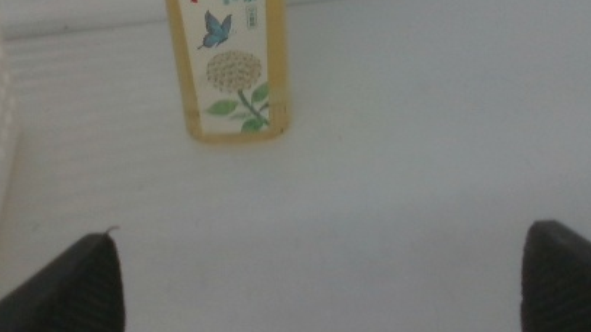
Do we move right or left to line up with the tea bottle? Answer in a sentence. -> Relative to my fingers, the tea bottle is on my left.
How far forward is the tea bottle, measured from the fingertips along where the gripper points (metres)? A rough figure will do. Answer in a sentence. -> Counting only the direction the gripper points, the tea bottle is ahead of the jaw tips by 0.21 meters.
